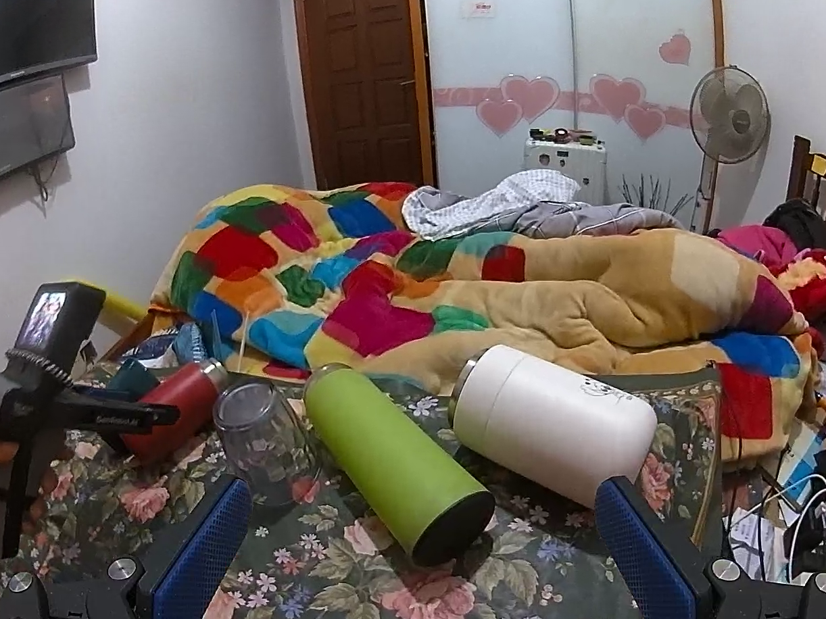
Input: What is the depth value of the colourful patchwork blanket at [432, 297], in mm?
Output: 714 mm
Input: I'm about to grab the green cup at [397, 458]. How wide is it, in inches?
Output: 2.4 in
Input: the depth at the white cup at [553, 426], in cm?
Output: 25.7 cm
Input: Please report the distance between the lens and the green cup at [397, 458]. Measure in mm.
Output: 267 mm
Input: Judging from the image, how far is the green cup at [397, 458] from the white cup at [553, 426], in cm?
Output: 10.2 cm
